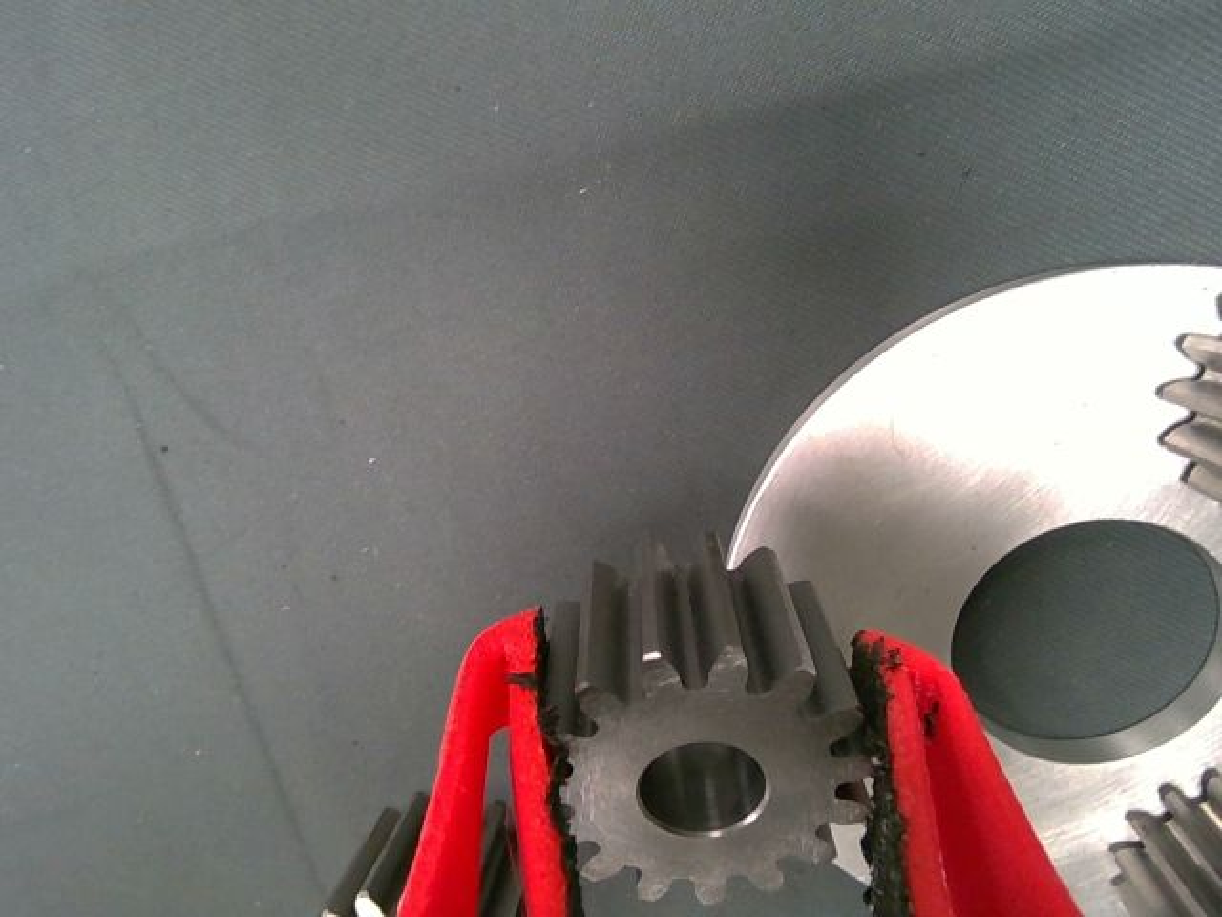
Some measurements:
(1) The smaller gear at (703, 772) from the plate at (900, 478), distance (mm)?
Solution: roughly 71 mm
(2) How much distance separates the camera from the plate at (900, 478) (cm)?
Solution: roughly 13.5 cm
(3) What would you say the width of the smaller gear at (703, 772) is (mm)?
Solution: roughly 31 mm
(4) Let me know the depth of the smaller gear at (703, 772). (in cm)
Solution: roughly 8.9 cm
